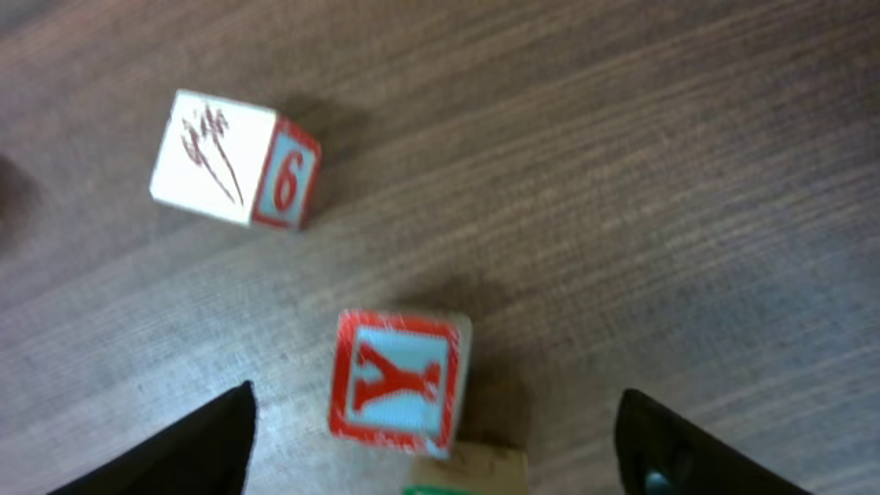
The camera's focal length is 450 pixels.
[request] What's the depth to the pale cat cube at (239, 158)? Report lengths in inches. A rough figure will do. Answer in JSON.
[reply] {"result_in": 5}
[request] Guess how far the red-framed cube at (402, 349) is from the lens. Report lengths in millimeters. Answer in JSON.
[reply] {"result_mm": 111}
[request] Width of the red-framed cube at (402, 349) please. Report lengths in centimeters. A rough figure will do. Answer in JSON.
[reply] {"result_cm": 3}
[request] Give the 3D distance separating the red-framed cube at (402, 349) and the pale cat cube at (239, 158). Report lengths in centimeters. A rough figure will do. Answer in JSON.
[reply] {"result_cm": 7}
